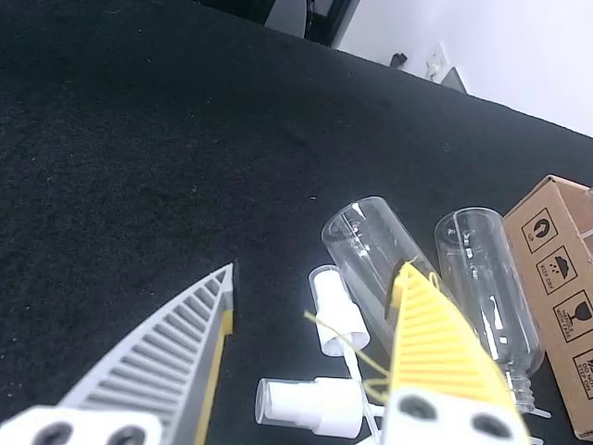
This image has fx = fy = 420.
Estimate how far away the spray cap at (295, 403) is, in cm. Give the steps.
Physical size: about 4.4 cm
Edge pixels: (255, 399), (362, 410)
Apparent size = sqrt((362 - 255)^2 + (410 - 399)^2) = 108 px
Distance = focal length * physical size / apparent size = 420 * 4.4 / 108 = 17.1 cm
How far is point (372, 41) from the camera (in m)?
1.74
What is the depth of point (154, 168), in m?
0.24
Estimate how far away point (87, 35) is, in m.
0.29
